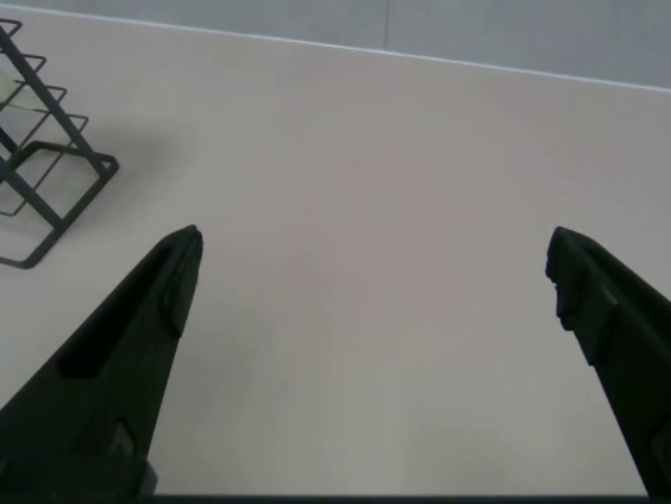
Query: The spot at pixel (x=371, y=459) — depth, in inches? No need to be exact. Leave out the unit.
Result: 12
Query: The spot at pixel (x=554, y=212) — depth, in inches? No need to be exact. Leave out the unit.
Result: 17
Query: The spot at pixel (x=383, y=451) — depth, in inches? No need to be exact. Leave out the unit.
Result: 13
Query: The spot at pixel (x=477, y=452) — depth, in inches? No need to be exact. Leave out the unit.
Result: 12
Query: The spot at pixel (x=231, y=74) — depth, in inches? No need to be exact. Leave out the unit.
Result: 23
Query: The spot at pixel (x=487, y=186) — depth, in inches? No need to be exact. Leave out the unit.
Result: 18
